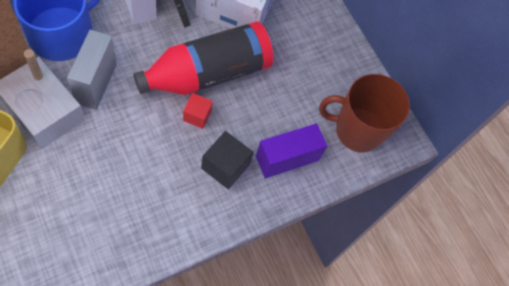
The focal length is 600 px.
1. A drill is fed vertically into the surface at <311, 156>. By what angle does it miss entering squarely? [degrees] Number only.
90
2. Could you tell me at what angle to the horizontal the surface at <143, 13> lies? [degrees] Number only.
90
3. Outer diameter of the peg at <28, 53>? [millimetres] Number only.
12
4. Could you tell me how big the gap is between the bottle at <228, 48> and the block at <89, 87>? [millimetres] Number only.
36
